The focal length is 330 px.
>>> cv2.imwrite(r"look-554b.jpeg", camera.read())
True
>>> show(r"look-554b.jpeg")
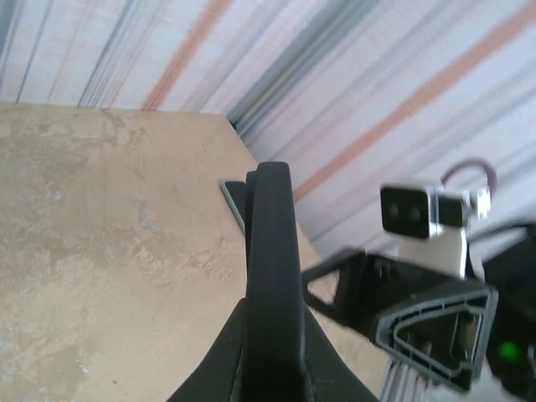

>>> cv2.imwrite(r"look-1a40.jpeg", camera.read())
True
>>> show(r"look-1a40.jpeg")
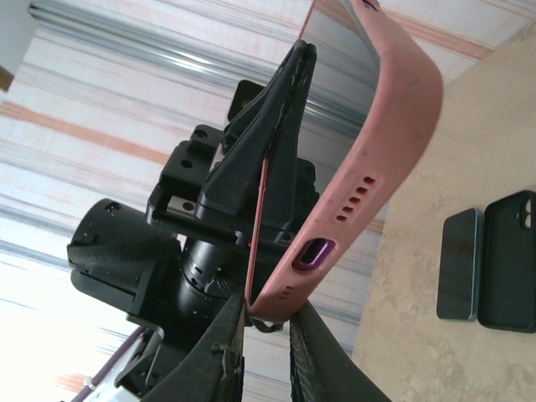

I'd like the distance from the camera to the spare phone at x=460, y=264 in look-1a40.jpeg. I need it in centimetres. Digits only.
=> 43.0
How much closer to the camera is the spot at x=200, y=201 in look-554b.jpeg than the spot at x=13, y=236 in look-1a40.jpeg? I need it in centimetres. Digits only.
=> 13.2
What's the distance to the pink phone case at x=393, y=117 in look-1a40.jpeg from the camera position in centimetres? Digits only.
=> 5.3
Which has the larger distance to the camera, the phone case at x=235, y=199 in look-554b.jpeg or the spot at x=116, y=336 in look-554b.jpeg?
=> phone case at x=235, y=199 in look-554b.jpeg
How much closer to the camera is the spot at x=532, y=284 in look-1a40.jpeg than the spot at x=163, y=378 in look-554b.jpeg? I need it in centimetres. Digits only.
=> 5.4
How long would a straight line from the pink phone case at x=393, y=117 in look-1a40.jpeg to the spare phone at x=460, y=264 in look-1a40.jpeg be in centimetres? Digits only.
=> 45.5
